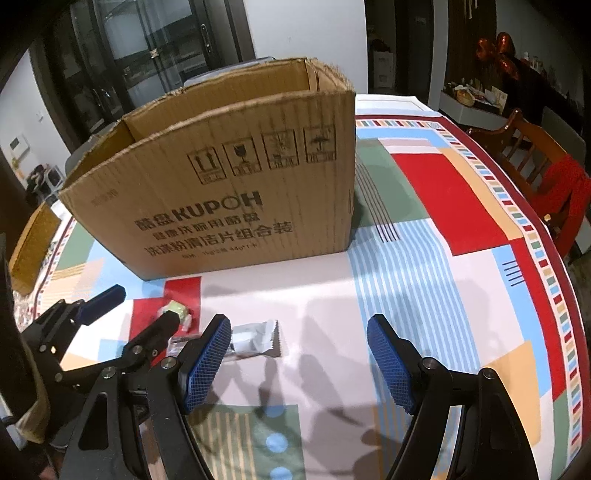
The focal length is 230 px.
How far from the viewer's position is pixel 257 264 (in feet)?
0.694

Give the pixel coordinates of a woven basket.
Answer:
[31, 244]

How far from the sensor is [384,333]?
0.097 meters

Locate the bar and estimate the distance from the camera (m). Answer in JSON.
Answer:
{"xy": [255, 341], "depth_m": 0.160}

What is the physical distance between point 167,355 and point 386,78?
368.3 cm

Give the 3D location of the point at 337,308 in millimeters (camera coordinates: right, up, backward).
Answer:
(31, -45, -183)

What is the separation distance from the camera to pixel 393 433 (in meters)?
0.120

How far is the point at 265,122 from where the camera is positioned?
98 millimetres

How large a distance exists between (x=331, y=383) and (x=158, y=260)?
0.186 meters

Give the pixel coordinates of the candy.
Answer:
(177, 310)

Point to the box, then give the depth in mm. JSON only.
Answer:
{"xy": [221, 192], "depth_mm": 132}

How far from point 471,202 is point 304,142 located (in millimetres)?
250

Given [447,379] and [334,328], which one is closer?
[447,379]

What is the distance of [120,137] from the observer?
0.177 m

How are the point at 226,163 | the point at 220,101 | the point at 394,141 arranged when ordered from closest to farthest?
the point at 226,163 → the point at 220,101 → the point at 394,141

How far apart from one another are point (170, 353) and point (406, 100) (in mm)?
681

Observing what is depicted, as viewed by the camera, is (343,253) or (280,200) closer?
(280,200)

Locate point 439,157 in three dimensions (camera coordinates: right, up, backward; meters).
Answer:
(0.222, 0.153, -0.286)

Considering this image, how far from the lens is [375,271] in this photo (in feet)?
0.646

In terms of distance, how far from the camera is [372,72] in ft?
7.574

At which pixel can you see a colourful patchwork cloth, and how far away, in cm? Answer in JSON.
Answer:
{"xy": [443, 240], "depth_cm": 20.4}

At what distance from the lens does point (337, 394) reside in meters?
0.145
